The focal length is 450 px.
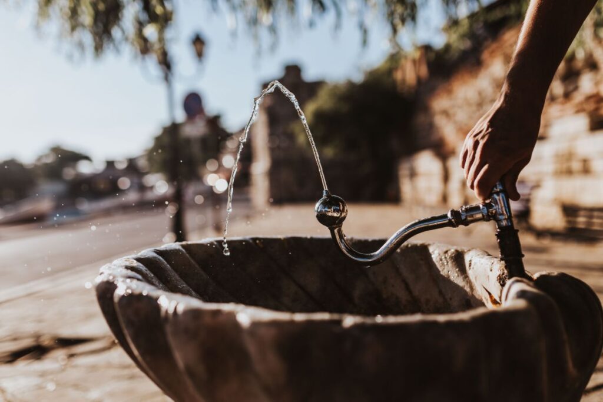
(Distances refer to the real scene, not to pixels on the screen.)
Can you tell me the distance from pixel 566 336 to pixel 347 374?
367mm

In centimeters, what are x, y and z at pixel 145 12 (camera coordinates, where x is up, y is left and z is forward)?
(152, 126, 363)

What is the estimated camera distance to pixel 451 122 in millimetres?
12781

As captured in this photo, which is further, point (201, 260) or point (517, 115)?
point (201, 260)

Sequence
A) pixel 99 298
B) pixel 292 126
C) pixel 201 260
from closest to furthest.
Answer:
pixel 99 298, pixel 201 260, pixel 292 126

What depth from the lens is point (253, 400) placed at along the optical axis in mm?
666

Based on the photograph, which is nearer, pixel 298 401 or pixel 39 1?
pixel 298 401

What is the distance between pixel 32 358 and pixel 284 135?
23818 millimetres

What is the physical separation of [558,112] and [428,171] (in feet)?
17.0

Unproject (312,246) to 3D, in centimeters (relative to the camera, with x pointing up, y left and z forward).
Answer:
(-15, -4, 146)

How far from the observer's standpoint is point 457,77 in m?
12.3

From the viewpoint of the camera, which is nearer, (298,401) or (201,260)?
(298,401)

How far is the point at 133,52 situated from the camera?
4.25 m

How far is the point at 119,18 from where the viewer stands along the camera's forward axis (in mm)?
3574

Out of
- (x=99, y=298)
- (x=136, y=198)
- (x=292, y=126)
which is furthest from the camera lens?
(x=136, y=198)

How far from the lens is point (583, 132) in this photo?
6023mm

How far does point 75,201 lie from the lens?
145 ft

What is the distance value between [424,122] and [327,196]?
1481 centimetres

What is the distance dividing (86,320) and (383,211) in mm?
10792

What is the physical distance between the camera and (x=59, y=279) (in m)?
4.89

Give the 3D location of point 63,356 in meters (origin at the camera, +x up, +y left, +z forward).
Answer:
(-0.84, 1.28, 2.43)

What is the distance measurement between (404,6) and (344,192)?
740 inches

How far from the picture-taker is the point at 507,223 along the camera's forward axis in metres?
1.01
